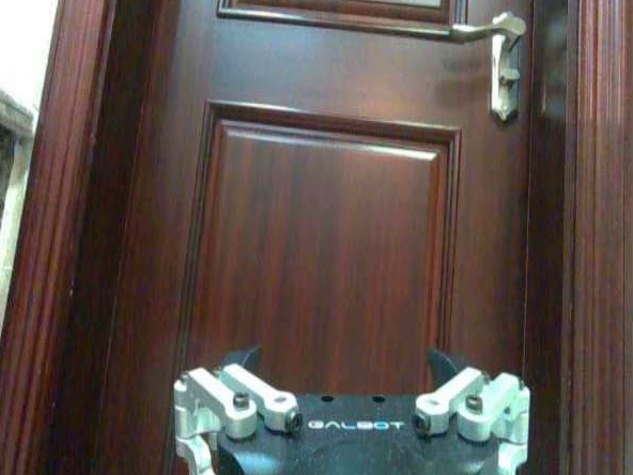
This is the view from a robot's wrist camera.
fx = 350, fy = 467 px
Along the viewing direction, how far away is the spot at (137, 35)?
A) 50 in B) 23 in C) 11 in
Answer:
B)
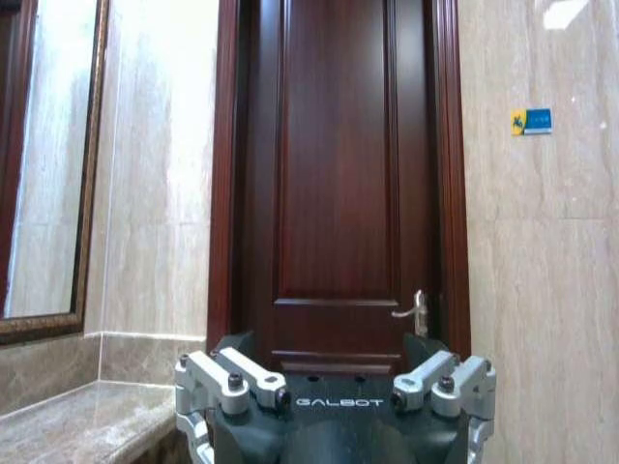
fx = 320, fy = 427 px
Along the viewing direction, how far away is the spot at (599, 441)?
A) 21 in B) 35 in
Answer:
B)
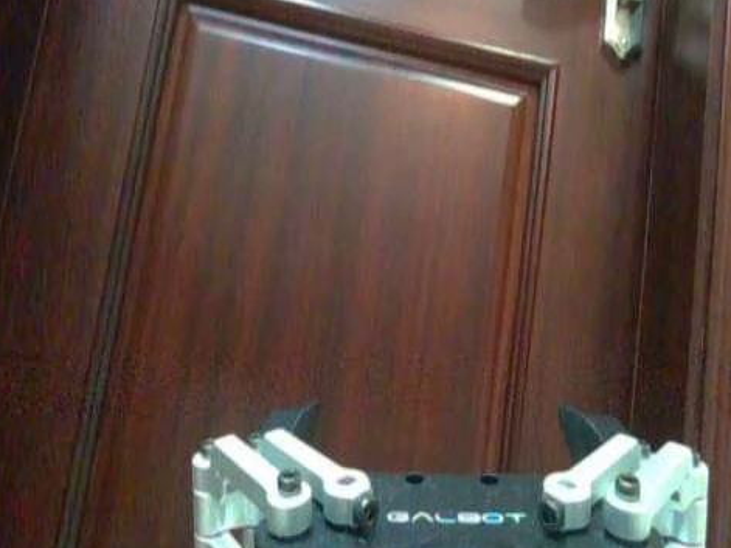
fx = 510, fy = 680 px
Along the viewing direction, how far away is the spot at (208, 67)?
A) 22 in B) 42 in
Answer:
A)
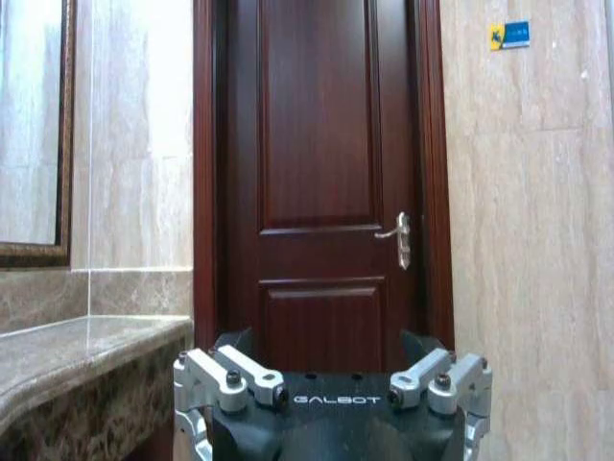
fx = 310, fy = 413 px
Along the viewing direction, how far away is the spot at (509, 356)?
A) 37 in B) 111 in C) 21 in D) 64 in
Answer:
A)
